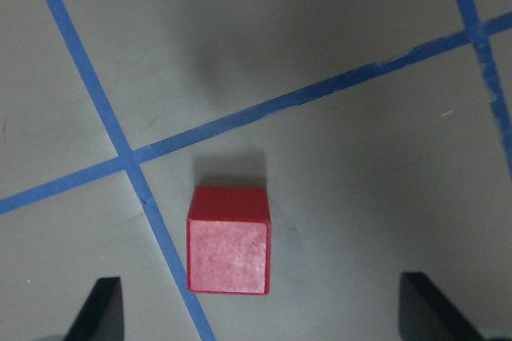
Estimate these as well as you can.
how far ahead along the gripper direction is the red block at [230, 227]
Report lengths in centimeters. 10
